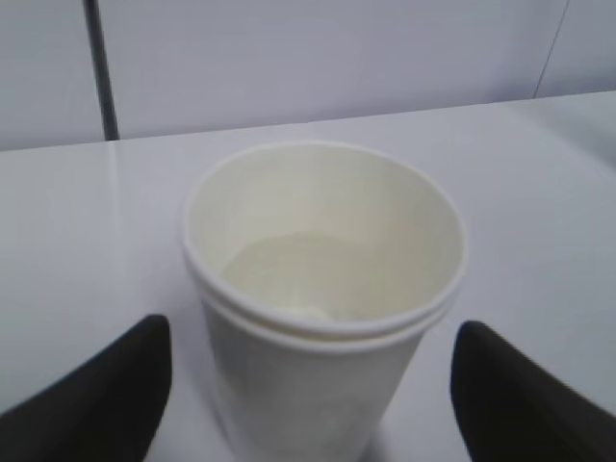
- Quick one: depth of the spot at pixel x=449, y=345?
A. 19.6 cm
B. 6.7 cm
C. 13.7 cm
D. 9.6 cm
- A
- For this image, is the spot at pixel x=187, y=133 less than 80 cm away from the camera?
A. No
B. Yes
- B
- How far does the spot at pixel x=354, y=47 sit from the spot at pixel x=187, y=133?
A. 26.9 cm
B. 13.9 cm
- B
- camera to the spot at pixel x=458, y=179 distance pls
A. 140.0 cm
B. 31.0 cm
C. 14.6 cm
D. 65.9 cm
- B
